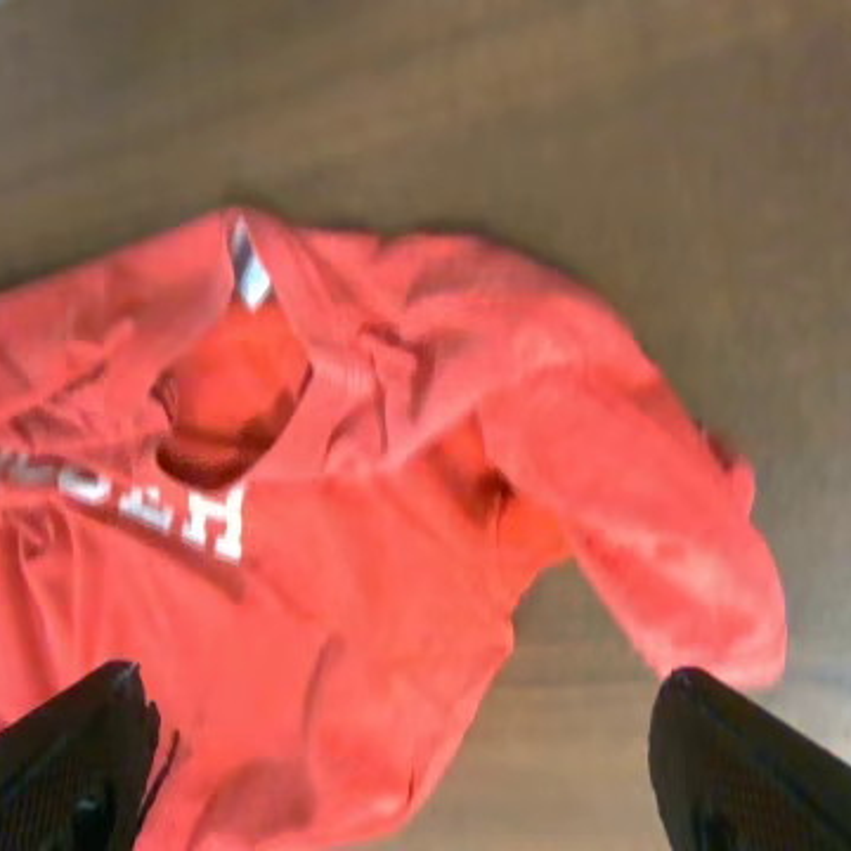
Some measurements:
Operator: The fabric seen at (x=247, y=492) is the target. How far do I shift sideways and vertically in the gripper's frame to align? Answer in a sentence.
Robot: It's 8 centimeters left and 12 centimeters down.
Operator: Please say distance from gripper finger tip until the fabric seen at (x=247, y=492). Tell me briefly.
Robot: 31 centimeters, roughly.
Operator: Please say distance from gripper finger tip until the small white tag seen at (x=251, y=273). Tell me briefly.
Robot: 31 centimeters, roughly.
